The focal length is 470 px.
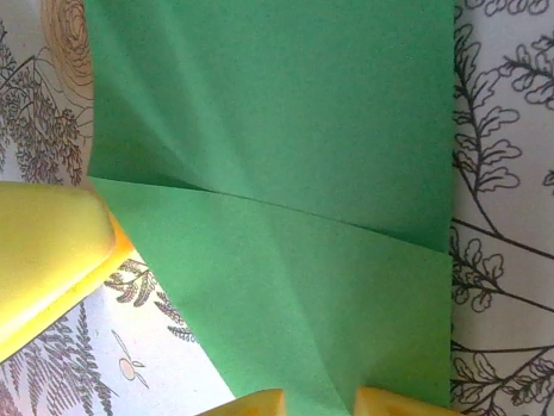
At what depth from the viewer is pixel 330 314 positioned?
0.089 meters

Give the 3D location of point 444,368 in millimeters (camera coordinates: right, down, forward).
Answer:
(28, 27, 75)

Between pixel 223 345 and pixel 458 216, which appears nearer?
pixel 458 216

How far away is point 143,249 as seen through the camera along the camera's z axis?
12.2 cm

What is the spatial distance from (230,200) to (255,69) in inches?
1.09

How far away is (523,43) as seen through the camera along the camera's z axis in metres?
0.059

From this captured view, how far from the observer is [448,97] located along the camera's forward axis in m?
0.067

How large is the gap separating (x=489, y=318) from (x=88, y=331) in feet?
0.466

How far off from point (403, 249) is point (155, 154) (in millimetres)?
66

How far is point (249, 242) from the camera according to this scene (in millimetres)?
100

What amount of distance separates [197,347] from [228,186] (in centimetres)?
4.9

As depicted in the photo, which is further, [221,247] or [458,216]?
[221,247]

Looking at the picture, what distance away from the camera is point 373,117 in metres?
0.075

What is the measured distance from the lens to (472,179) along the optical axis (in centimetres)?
6.7

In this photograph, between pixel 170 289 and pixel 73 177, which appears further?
pixel 73 177

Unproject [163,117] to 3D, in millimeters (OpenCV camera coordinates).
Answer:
(-26, -21, 110)

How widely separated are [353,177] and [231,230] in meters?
0.034

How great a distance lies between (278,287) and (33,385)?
0.180 meters

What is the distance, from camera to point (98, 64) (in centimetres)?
12.3

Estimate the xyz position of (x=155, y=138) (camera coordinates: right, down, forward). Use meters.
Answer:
(-0.029, -0.016, 0.114)

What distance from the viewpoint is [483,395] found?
0.236 feet

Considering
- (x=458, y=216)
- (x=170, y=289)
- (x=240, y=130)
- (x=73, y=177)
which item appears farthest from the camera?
(x=73, y=177)

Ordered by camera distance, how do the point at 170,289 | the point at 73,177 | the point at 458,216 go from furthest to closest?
the point at 73,177, the point at 170,289, the point at 458,216
